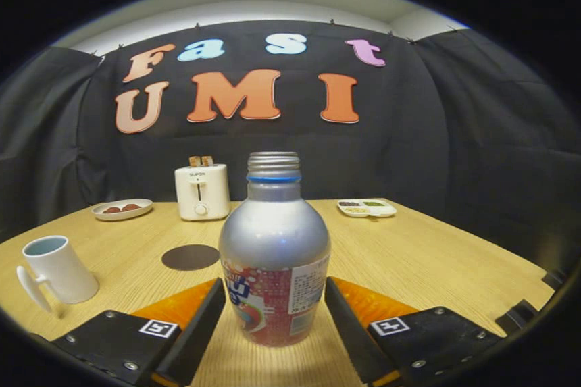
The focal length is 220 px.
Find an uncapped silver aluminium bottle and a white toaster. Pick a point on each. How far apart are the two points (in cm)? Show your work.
Uncapped silver aluminium bottle: pixel (274, 251), depth: about 10.7 cm
White toaster: pixel (200, 190), depth: about 53.8 cm
Gap across the image: about 18.5 cm
Depth gap = 53.8 - 10.7 = 43.1 cm
Total distance = sqrt(gap across the image^2 + depth gap^2) = sqrt(18.5^2 + 43.1^2) = 46.9 cm
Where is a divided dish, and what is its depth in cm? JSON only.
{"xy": [367, 207], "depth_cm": 59.4}
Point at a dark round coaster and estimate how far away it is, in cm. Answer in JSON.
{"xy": [190, 257], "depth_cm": 34.7}
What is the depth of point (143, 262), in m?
0.31
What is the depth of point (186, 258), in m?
0.34
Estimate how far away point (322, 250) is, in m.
0.12
